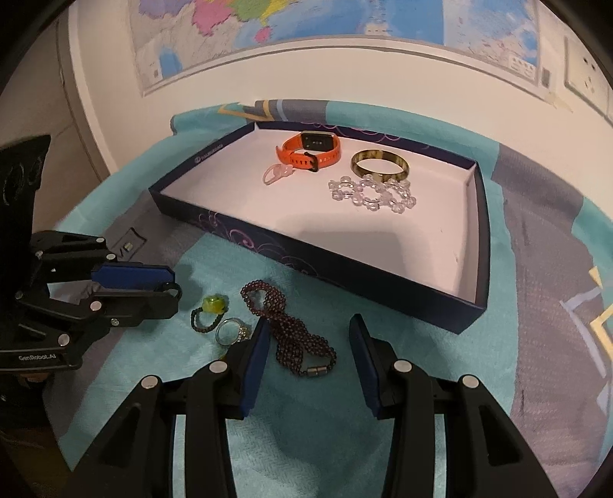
Which is nearer in depth, the spot at (x=461, y=206) or the spot at (x=329, y=398)? Reply in plain English.
The spot at (x=329, y=398), it seems.
distance camera the spot at (x=199, y=102)
I need it in mm. Roughly is fine. Reply in plain English.
Roughly 406 millimeters.
Determine whether the spot at (x=394, y=72) is positioned farther from the camera than the spot at (x=282, y=81). True or false?
False.
So how far away from us is the spot at (x=200, y=168) in this picture, in mm? Roughly is fine. Reply in plain English.
About 244 millimeters.
Can you measure the spot at (x=199, y=102) to the spot at (x=233, y=297), in mm? Roughly is fine. Reply in plain English.
514 millimeters or so.
Say the depth of the spot at (x=233, y=297). I need it in mm. Roughly is fine. Reply in plain English.
146 millimeters, roughly.
I'm wondering how far the spot at (x=394, y=72) is from the spot at (x=329, y=398). I need it in mm. Roughly is fine. Reply in plain English.
Just about 361 millimeters.
